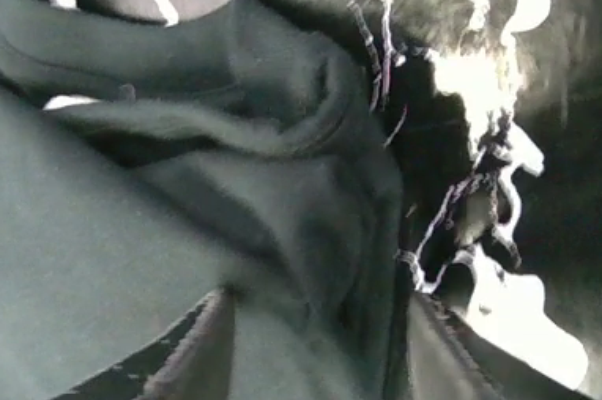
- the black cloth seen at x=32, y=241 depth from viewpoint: 18cm
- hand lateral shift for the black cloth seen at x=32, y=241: Left 9cm
